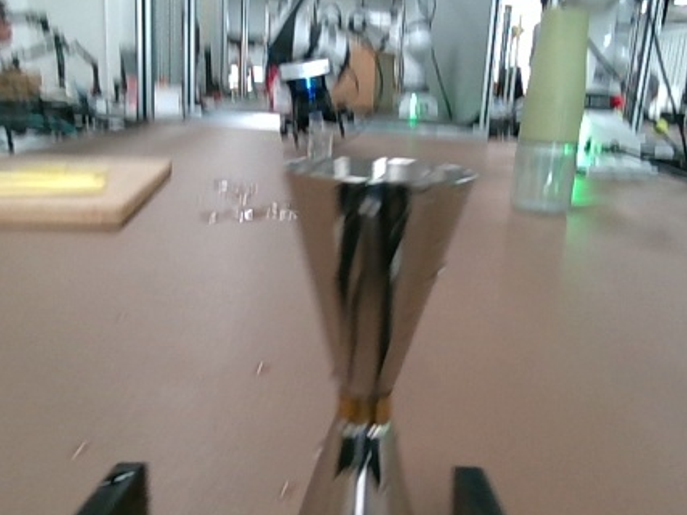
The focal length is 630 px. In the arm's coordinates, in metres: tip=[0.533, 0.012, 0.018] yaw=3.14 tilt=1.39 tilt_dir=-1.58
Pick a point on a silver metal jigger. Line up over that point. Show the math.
Silver metal jigger: pixel (378, 219)
Where the gripper would land: (300, 485)
Gap right in the picture ≈ 0.017 m
Gap up in the picture ≈ -0.003 m
Picture right, in the arm's axes = (cos(yaw), sin(yaw)) = (cos(3.14), sin(3.14)) = (-1.000, 0.002)
Picture up, in the arm's axes = (-sin(yaw), cos(yaw)) = (-0.002, -1.000)
Move = gap right · picture right + gap up · picture up = 0.017 · (-1.000, 0.002) + (-0.003) · (-0.002, -1.000) = (-0.017, 0.003) m
New position = tip + move = (0.533, 0.012) + (-0.017, 0.003) = (0.516, 0.015) m
Length of the move = √((-0.017)² + 0.003²) = 0.017 m
Already lined up (within 0.02 m)? 0.017 < 0.02, so yes
